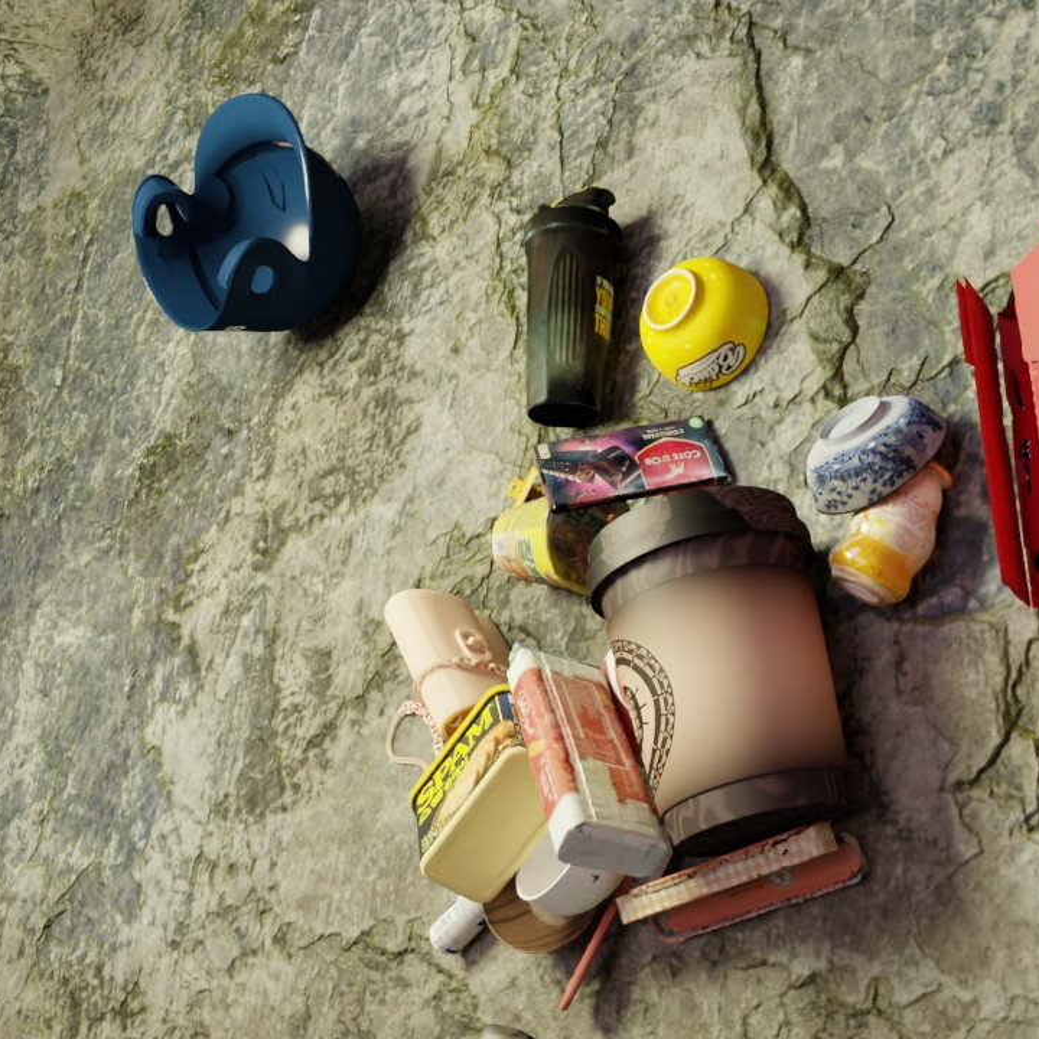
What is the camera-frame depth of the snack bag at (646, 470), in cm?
110.9
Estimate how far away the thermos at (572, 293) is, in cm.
124.5
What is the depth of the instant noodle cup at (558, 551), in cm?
115.6
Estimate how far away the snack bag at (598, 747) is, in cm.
96.7
